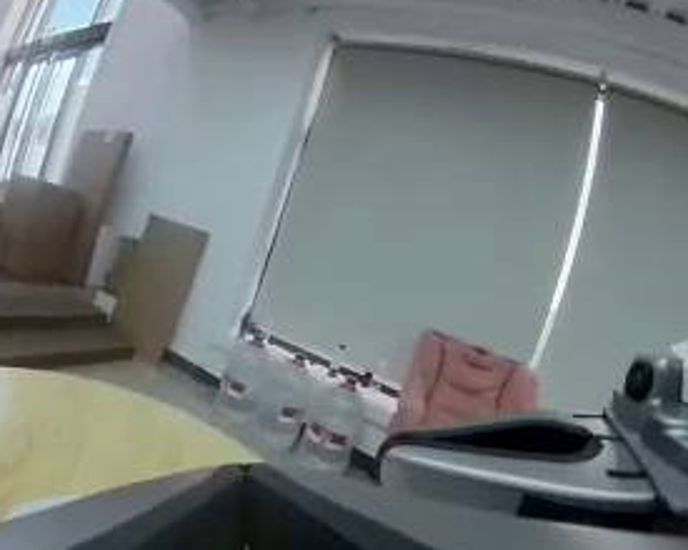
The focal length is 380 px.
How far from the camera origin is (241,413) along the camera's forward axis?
6.374 feet

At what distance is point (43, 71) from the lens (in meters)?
3.197

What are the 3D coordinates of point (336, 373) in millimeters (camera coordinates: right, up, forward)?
(-30, -545, 2067)

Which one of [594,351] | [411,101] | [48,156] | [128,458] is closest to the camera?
[128,458]

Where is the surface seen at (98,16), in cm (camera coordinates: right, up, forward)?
(-252.2, 293.9, 309.3)

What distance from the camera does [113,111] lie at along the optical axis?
257.7 cm

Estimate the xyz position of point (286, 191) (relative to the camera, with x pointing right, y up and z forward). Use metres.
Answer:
(-0.345, 0.526, 2.306)

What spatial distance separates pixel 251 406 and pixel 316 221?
113.9 cm

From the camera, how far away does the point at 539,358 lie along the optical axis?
1874 millimetres

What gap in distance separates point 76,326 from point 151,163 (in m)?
1.291

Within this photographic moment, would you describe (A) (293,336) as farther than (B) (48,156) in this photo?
No

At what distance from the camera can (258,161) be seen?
88.64 inches

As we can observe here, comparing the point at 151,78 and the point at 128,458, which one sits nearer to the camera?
the point at 128,458

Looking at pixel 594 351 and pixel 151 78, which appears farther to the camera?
pixel 151 78

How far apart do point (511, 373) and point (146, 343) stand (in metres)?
2.191

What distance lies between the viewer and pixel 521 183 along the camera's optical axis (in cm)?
200.6

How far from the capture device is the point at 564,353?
72.46 inches

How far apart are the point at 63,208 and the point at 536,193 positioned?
9.621ft

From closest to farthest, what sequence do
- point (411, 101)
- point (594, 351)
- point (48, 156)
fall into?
point (594, 351) → point (411, 101) → point (48, 156)

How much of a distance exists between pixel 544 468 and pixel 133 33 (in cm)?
376.2

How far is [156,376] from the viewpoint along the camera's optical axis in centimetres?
212.1

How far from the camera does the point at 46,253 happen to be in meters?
2.051

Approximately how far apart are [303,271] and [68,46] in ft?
12.588
